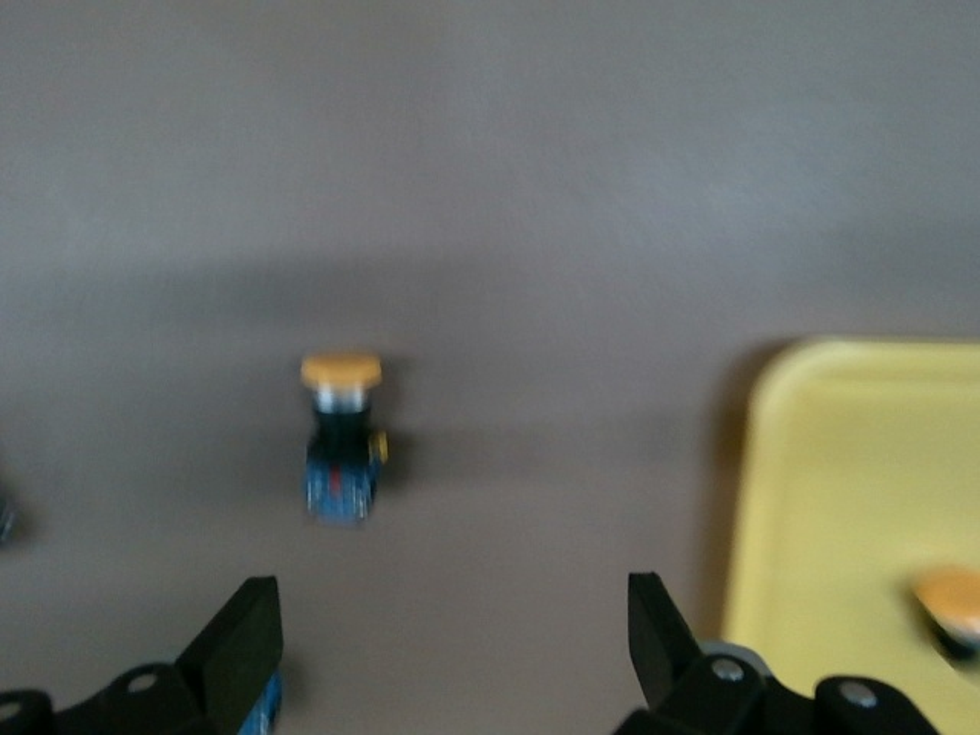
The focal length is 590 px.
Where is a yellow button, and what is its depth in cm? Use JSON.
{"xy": [950, 601], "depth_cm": 30.6}
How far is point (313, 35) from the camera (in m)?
0.276
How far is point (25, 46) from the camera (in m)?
0.280
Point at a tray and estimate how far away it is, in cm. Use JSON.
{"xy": [858, 521], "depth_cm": 31.7}
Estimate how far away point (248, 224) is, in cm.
29.3
